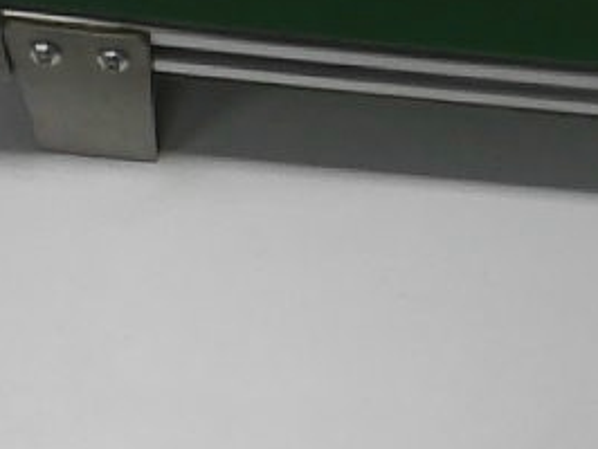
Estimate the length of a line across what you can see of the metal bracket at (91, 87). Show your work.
True size: about 3.3 cm
Endpoints: (17, 80), (151, 93)
Size in the image = sqrt((151 - 17)^2 + (93 - 80)^2) = 135 px
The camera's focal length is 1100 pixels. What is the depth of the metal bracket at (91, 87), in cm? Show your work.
Distance from the camera = focal length * true size / size in the image = 1100 * 3.3 / 135 = 26.9 cm
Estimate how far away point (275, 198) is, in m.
0.324
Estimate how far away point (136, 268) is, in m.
0.315
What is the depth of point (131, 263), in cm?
31.5
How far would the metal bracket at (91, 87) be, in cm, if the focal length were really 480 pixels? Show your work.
Distance from the camera = focal length * true size / size in the image = 480 * 3.3 / 135 = 11.7 cm
